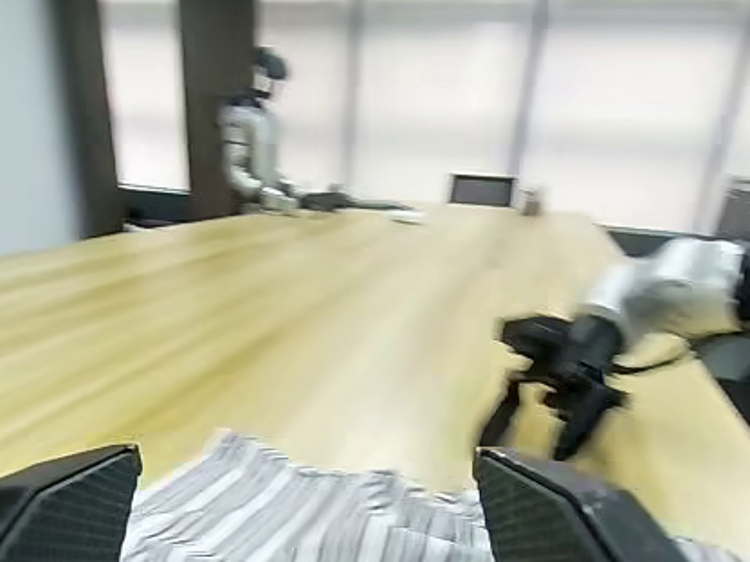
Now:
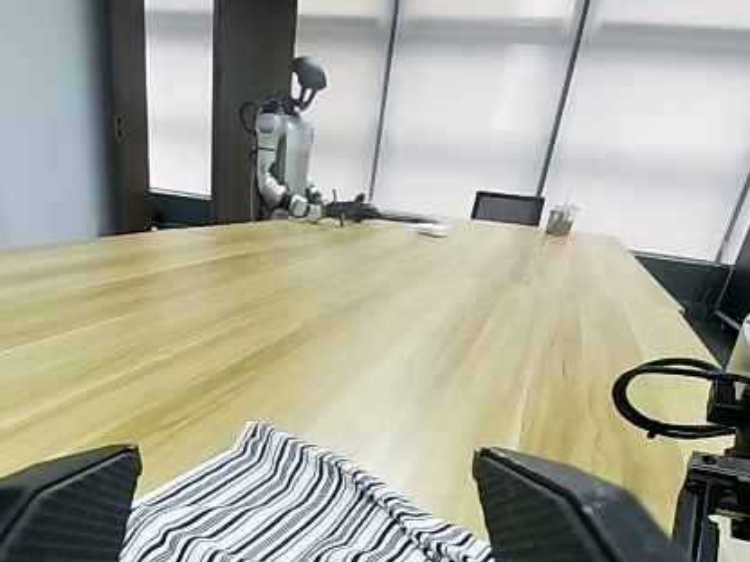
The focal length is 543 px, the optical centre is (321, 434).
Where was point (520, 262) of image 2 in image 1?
[494, 245]
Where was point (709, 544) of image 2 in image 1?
hidden
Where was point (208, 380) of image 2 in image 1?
[185, 386]
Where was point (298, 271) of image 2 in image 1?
[273, 267]
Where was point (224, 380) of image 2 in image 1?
[201, 385]
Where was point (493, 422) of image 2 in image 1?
[468, 413]
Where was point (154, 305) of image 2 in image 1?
[129, 311]
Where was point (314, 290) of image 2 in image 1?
[289, 287]
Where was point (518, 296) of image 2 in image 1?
[491, 281]
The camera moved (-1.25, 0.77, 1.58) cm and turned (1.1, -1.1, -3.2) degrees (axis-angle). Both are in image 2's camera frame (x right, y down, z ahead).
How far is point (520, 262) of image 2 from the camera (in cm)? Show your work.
Match in image 1: (494, 245)
Lens distortion: small
With the camera's turn undone = (494, 245) rotated by (-1.1, 1.1, 3.2) degrees = (514, 266)
Disparity in x = 514 - 520 = -6 px, too small to triangulate
Estimated depth ~ 163.9 cm
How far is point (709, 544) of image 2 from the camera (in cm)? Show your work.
Match in image 1: hidden, so can't triangulate
Estimated depth ~ 26.4 cm
